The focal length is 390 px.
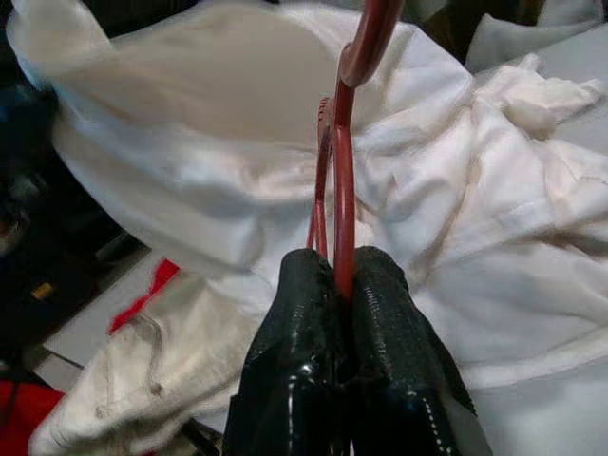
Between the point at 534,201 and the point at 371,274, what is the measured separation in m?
0.174

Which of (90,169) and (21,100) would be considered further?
(90,169)

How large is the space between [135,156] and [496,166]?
223 mm

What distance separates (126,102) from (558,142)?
0.946ft

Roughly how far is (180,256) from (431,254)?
17.9 cm

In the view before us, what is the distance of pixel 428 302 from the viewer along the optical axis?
220 millimetres

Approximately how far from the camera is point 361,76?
78 millimetres

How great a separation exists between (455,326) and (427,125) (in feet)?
0.440

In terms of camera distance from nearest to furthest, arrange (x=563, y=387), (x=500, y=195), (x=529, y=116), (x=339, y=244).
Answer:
(x=339, y=244) < (x=563, y=387) < (x=500, y=195) < (x=529, y=116)

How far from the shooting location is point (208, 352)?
0.301m

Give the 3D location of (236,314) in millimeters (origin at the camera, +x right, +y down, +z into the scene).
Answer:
(-54, 72, 316)

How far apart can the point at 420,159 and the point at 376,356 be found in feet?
0.719

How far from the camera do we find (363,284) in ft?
0.249

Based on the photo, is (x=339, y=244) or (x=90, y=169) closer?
(x=339, y=244)

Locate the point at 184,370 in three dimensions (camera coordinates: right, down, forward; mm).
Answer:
(-92, 113, 302)

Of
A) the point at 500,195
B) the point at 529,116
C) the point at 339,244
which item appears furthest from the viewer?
the point at 529,116

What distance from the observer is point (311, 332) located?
62mm

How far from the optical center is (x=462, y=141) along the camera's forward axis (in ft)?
0.834

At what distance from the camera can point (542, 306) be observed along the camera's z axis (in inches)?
7.44

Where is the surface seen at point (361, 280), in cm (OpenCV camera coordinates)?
(1.2, 1.1, 7.7)

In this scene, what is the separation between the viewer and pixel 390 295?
0.233 feet

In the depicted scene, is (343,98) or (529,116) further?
(529,116)

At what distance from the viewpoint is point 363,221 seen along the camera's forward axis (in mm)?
264
